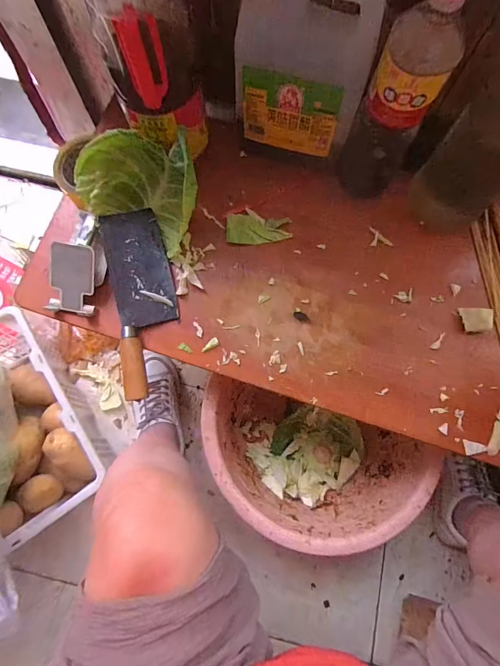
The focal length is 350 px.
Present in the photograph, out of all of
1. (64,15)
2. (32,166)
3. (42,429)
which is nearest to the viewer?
(64,15)

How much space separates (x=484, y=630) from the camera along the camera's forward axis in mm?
316

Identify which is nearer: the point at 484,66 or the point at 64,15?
the point at 484,66

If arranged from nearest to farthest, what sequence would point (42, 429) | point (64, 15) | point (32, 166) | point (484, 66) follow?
point (484, 66)
point (64, 15)
point (42, 429)
point (32, 166)

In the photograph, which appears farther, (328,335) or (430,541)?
(430,541)

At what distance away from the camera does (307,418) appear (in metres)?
0.706

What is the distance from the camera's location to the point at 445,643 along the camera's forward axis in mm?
330

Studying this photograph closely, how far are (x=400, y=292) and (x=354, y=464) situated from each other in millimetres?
361

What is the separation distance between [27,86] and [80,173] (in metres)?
0.294

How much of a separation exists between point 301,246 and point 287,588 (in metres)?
0.619

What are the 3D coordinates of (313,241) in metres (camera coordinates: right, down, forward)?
(0.094, -0.136, 0.523)

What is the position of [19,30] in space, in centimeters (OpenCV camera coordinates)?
(-32.9, -43.1, 50.3)

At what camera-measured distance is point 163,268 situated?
512 mm

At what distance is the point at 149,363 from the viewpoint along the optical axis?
0.713 m

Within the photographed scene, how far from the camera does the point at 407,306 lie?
1.642 feet

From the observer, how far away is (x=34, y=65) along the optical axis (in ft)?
1.841

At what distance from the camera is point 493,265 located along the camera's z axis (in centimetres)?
50.7

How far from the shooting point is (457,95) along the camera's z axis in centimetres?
45.4

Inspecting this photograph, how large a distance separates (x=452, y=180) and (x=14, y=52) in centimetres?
69.5

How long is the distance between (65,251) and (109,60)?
23.0 centimetres

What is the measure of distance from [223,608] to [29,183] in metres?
0.973

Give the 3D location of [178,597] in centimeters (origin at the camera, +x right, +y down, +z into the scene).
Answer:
(-5.4, 19.8, 26.4)

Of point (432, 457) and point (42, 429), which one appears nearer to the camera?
point (432, 457)
